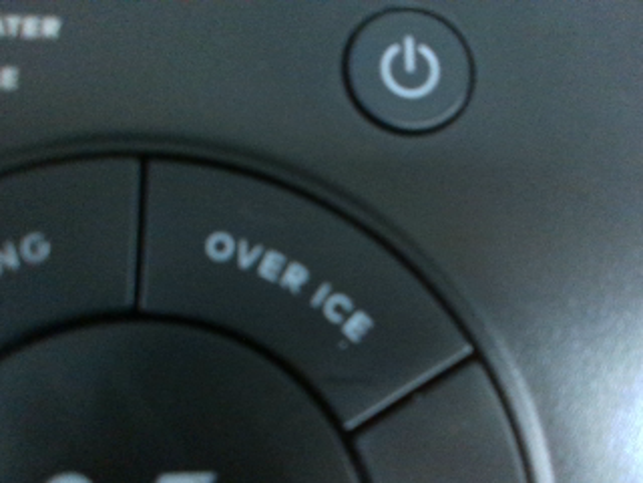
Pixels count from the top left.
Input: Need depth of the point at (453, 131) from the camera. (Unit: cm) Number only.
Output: 5.7
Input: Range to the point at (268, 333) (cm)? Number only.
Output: 5.1
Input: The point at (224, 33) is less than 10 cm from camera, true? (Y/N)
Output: Y
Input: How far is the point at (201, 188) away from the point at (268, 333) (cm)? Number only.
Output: 1.4
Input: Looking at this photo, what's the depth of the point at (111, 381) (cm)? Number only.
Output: 4.9
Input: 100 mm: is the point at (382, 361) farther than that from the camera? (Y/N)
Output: N
